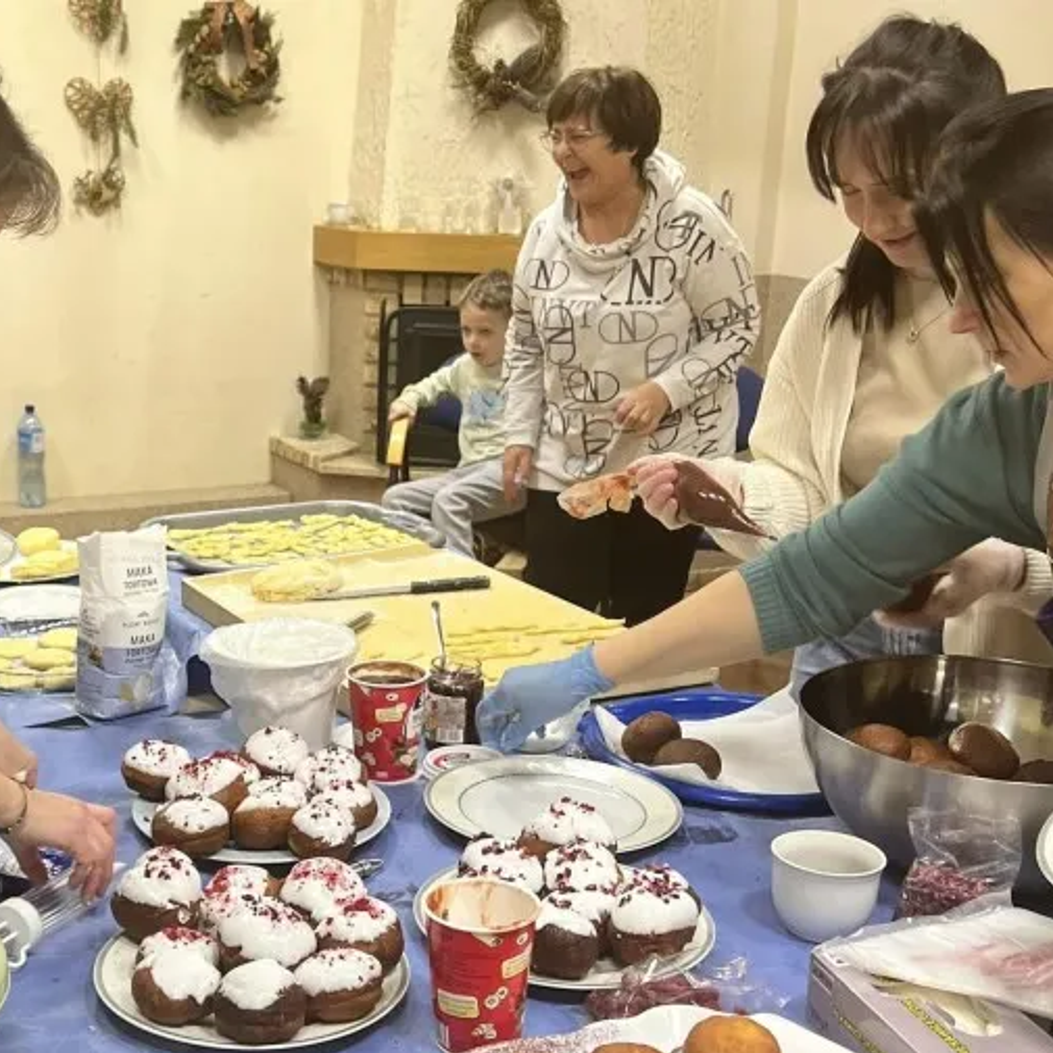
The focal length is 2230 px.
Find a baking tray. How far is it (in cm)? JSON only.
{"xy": [288, 516], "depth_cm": 302.9}
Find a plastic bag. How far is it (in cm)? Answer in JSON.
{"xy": [684, 991], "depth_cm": 152.8}
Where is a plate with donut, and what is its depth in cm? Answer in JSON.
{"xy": [664, 1051], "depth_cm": 143.3}
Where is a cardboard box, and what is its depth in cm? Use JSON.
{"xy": [928, 1031], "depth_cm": 145.0}
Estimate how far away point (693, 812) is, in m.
1.90
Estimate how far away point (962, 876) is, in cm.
163.0
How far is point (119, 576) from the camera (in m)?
2.06
